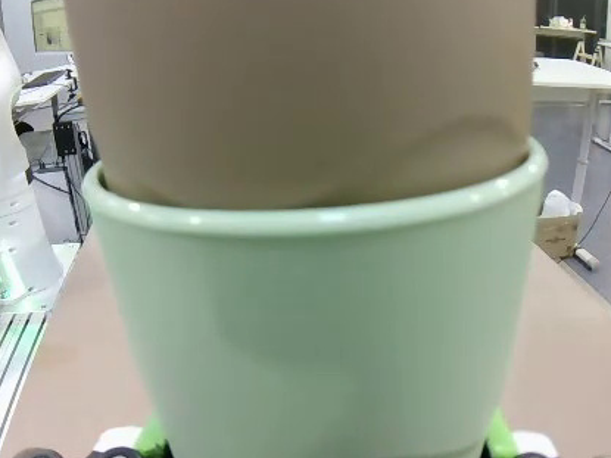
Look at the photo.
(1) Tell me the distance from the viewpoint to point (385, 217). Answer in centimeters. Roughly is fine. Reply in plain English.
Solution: In camera coordinates, point (385, 217) has a depth of 6 cm.
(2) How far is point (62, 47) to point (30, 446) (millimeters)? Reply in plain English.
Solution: The distance from point (62, 47) to point (30, 446) is 3145 mm.
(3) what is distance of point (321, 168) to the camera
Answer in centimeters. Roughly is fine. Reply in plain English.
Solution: From the lens, point (321, 168) is about 6 cm away.
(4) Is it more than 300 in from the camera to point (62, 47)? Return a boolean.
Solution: False
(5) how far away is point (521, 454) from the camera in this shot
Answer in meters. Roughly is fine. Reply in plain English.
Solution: Point (521, 454) has a depth from the camera of 0.10 m.
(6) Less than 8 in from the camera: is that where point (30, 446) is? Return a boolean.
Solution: False
